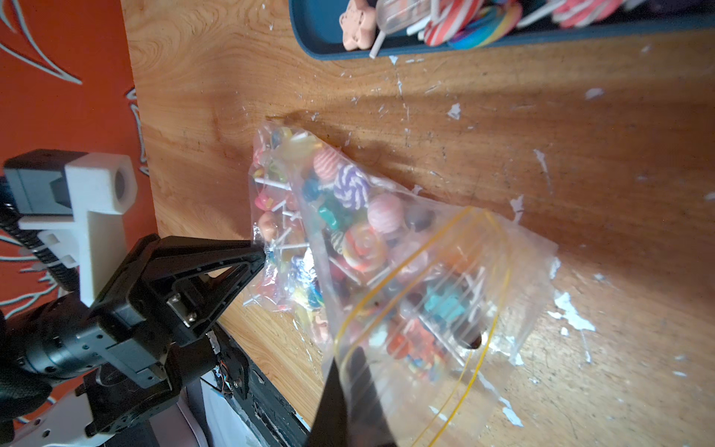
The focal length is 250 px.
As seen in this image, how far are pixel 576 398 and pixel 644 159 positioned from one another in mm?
100

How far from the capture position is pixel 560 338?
4.52 inches

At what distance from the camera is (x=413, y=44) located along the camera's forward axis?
0.401 ft

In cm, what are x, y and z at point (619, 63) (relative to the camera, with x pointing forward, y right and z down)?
(8.9, 9.6, -5.1)

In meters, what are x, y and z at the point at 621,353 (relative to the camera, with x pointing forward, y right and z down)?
(0.102, 0.111, 0.052)

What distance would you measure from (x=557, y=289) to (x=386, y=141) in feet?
0.362

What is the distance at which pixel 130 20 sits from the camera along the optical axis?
0.413 meters

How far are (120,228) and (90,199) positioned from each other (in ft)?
0.119

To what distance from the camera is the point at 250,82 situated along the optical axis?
0.764ft

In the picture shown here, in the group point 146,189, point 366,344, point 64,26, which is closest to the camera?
point 366,344

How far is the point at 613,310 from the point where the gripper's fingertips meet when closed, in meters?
0.108

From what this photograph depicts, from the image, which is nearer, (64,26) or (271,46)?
(271,46)

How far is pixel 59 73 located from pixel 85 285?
0.509 m

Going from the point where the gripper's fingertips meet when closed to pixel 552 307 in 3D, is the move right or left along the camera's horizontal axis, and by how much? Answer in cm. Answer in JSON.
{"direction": "right", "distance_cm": 9.2}

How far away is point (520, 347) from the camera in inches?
4.94

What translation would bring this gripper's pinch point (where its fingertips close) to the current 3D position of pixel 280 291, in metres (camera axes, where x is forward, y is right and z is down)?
(0.113, -0.058, 0.006)

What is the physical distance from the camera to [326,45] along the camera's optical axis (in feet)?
0.539

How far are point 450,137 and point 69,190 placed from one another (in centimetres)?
21.2

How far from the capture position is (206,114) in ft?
0.987

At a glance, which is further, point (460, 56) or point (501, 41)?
point (460, 56)

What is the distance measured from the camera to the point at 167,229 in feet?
1.654

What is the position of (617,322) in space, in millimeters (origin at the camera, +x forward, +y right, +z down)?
(101, 109, 40)

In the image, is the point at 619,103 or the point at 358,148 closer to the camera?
the point at 619,103

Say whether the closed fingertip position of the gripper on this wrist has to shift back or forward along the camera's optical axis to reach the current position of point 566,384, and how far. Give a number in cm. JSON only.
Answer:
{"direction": "forward", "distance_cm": 2.1}

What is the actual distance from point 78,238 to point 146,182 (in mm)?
506

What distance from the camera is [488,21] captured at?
9.4 cm

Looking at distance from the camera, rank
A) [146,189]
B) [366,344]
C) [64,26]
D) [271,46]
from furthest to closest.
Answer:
[146,189] → [64,26] → [271,46] → [366,344]
